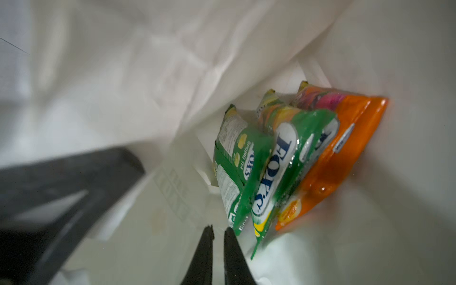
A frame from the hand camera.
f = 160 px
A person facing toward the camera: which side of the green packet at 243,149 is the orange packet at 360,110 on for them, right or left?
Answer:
left
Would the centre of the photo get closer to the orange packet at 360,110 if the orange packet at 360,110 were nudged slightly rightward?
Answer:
no
